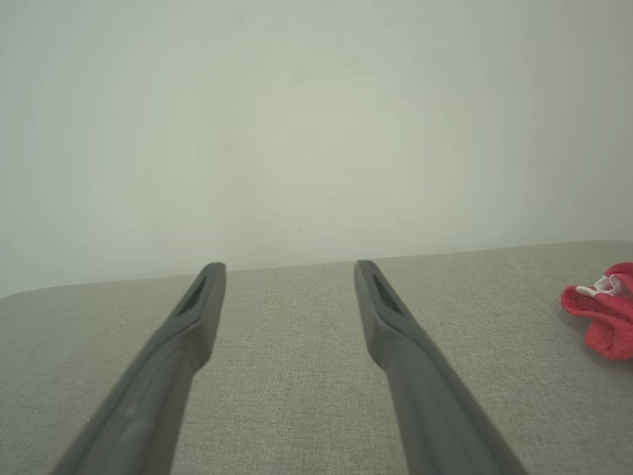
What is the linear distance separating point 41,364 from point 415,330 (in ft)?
1.35

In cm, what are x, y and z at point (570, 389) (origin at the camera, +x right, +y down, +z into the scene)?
(17.6, 10.5, 21.8)

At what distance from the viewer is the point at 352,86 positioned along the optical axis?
536 millimetres

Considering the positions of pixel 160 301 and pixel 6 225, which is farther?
pixel 6 225

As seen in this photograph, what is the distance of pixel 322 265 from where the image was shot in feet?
1.54

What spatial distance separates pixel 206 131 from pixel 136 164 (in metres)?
0.16

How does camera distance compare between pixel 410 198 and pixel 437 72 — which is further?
pixel 410 198

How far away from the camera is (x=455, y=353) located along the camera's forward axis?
26.2cm

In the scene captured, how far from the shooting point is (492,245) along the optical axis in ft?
1.94

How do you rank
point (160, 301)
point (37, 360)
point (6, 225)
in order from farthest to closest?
1. point (6, 225)
2. point (160, 301)
3. point (37, 360)

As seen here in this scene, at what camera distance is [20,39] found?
0.56 m

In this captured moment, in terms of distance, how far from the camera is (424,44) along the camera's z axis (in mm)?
508

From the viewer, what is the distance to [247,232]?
0.64 metres

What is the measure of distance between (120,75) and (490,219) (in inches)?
27.44

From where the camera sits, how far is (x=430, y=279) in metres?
0.38

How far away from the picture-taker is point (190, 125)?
58.2cm

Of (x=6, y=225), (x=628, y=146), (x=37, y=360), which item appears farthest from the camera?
(x=6, y=225)

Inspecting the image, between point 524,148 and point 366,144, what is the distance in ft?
0.82

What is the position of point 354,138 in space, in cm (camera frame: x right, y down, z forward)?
(6.3, -16.7, 56.1)

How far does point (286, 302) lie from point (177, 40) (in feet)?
1.56

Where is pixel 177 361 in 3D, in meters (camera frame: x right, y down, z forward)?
(-0.034, 0.031, 0.076)

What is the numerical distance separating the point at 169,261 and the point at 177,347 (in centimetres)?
66.0

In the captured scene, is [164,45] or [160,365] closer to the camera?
[160,365]
